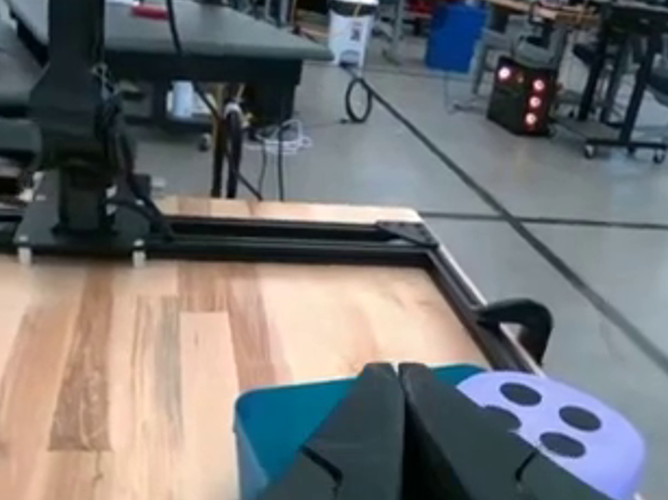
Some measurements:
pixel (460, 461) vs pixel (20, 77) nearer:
pixel (460, 461)
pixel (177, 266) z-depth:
718 mm
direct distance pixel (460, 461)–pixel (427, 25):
6256 mm
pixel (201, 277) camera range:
705 mm
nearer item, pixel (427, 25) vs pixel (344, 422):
pixel (344, 422)
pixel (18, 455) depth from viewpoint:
447 mm
